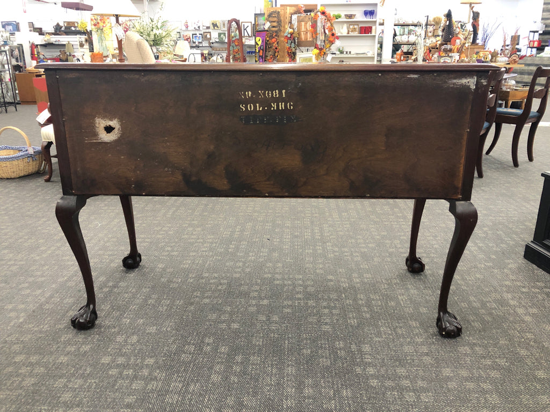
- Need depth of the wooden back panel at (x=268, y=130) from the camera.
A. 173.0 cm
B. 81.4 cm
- A
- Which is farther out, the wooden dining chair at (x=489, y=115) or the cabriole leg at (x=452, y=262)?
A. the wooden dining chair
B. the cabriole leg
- A
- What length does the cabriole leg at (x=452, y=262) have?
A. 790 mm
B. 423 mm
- B
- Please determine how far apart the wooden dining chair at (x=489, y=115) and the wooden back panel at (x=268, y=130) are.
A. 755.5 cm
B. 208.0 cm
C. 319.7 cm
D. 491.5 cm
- B
